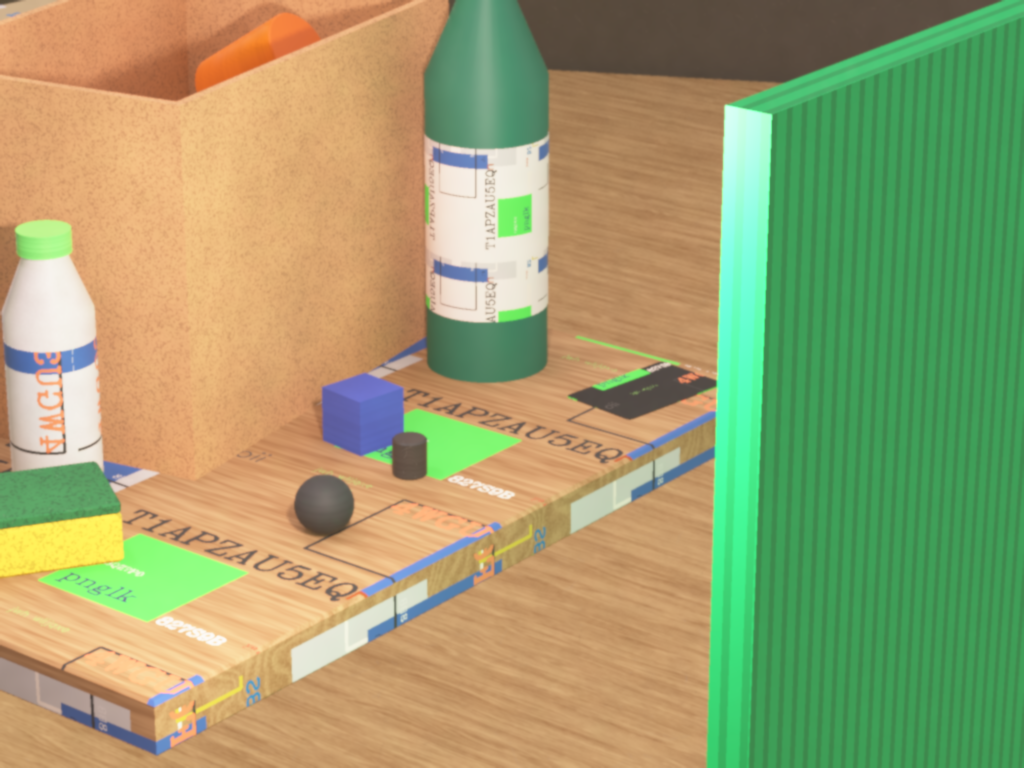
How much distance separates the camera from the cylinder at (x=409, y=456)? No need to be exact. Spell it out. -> Five feet
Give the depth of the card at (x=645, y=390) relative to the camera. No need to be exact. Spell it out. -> Six feet
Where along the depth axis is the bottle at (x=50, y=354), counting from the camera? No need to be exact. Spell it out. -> Five feet
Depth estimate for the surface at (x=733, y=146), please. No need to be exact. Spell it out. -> Three feet
